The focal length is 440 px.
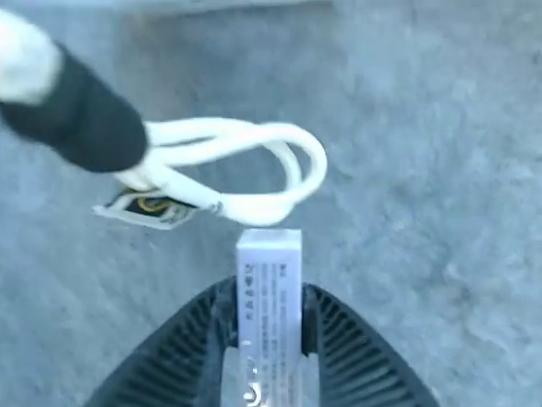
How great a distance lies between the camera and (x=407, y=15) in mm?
223

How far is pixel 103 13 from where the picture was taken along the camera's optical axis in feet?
0.872

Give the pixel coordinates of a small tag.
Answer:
[149,206]

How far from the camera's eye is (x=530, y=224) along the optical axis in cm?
18.8

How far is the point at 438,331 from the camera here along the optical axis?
188 millimetres

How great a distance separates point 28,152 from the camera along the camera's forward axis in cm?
25.9

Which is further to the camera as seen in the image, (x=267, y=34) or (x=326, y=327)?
(x=267, y=34)

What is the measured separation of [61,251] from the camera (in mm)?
242

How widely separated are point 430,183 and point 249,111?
99 mm

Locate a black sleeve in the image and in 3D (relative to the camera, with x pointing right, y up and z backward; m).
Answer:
[85, 124], at (-0.047, 0.020, -0.115)

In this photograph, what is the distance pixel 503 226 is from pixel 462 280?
1.21 inches

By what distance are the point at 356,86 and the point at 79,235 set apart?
166 mm

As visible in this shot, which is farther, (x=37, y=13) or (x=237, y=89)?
(x=37, y=13)

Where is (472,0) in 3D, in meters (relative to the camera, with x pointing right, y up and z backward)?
(0.101, 0.102, -0.217)

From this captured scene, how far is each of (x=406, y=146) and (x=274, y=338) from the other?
0.129 m

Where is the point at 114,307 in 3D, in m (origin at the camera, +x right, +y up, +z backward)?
(-0.080, -0.053, -0.229)

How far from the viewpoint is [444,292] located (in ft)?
0.627

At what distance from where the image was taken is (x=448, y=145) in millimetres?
205

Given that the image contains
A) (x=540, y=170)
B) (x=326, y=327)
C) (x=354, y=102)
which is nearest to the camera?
(x=326, y=327)
